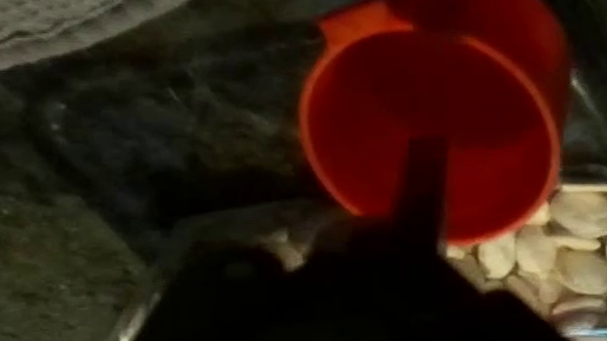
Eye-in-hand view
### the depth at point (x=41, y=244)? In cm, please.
30.9 cm.

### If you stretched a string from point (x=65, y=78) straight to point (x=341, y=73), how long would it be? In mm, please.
94 mm.

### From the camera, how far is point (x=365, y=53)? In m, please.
0.174 m.

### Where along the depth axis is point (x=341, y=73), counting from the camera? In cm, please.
17.4 cm.

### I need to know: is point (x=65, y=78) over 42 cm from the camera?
No.

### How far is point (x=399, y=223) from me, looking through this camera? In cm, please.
12.8 cm.

